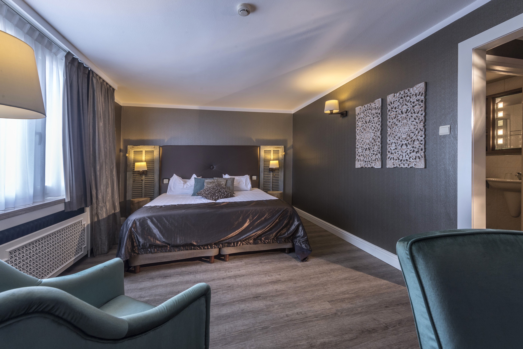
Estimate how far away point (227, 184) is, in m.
3.74
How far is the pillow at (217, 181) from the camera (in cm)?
347.2
